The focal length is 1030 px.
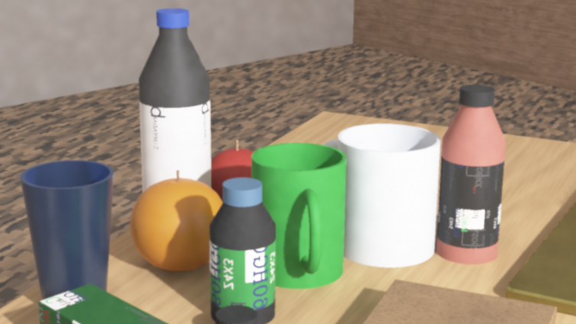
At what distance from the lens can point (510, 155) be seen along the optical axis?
122.3 centimetres

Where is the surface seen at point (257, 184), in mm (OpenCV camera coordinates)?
(-23, 17, 784)

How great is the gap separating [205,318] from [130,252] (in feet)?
0.495

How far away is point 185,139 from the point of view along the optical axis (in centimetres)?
95.0

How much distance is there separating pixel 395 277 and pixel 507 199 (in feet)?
0.798

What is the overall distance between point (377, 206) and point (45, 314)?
301 millimetres

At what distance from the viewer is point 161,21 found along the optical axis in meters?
0.935

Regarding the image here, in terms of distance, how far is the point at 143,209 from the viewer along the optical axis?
0.867 metres

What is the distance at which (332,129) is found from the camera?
1324 millimetres

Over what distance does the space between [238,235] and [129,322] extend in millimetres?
106

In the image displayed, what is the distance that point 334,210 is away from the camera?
0.857m

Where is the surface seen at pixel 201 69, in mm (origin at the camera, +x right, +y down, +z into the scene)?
(-80, -85, 951)

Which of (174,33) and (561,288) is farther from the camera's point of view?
(174,33)

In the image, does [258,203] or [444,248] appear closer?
[258,203]

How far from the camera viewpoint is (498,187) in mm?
904

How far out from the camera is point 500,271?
90.2 cm

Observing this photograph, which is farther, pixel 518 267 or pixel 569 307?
pixel 518 267
